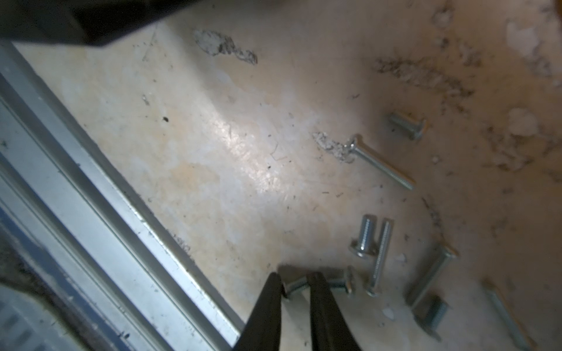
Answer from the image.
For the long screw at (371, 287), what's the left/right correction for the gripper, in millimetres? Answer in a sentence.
Taken left-right from the claw, the long screw at (371, 287) is located 41 millimetres to the right.

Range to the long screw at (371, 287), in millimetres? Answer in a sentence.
The long screw at (371, 287) sits 92 millimetres from the camera.

